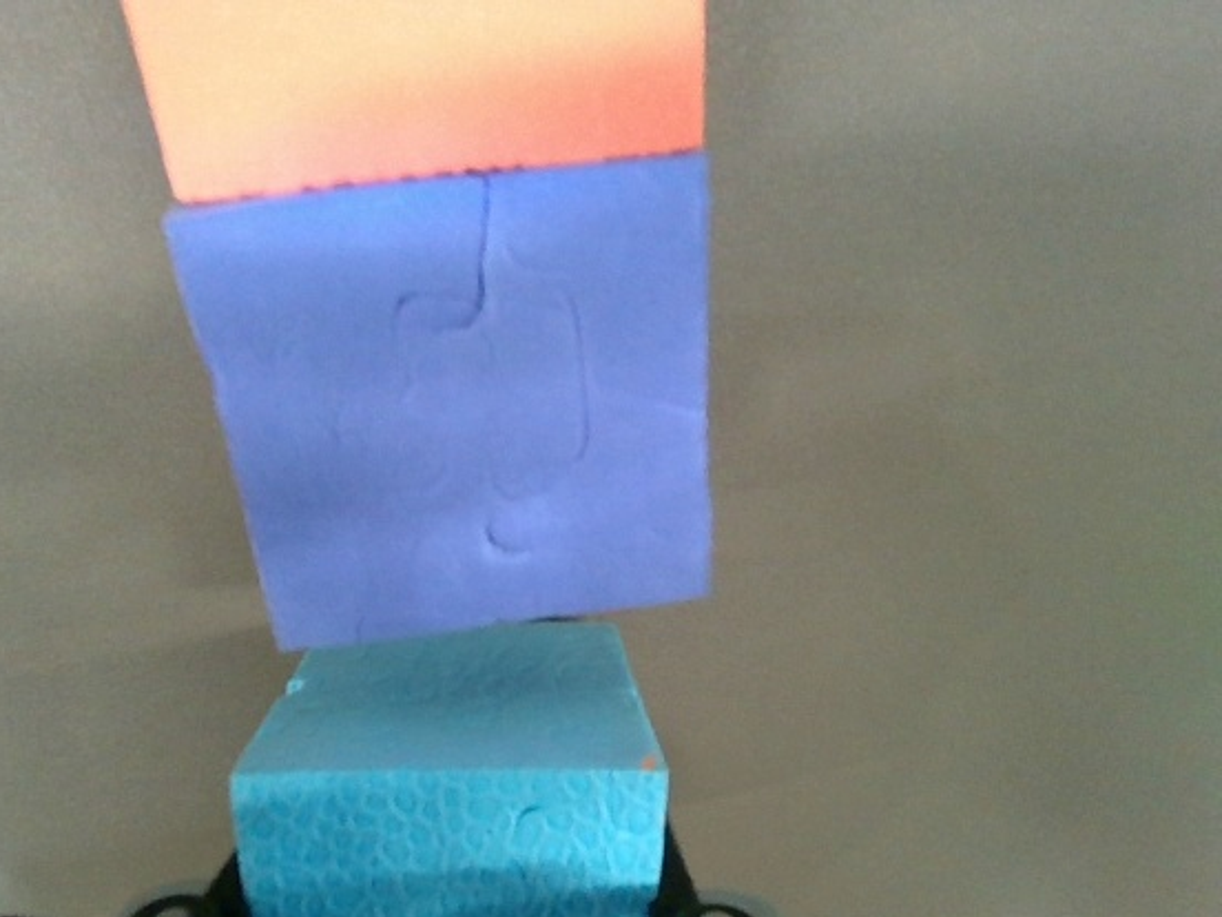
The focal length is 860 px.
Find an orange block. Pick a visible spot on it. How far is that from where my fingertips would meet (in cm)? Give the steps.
Where the fingertips would meet: at (466, 865), depth ≈ 16.4 cm
Orange block: at (415, 91), depth ≈ 9.0 cm
Ahead = object depth - fingertip depth = 9.0 - 16.4 = -7.4 cm
Right of the fingertips ≈ -0.1 cm
Down from the fingertips ≈ -10.9 cm
Distance = sqrt(ahead^2 + right^2 + down^2) = sqrt((-7.4)^2 + (-0.1)^2 + (-10.9)^2) = 13.2 cm
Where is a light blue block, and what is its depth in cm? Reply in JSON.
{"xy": [448, 842], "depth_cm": 11.4}
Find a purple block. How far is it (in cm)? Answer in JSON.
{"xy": [470, 399], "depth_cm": 10.5}
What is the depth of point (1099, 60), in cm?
14.7
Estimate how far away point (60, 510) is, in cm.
16.7
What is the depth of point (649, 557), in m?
0.118
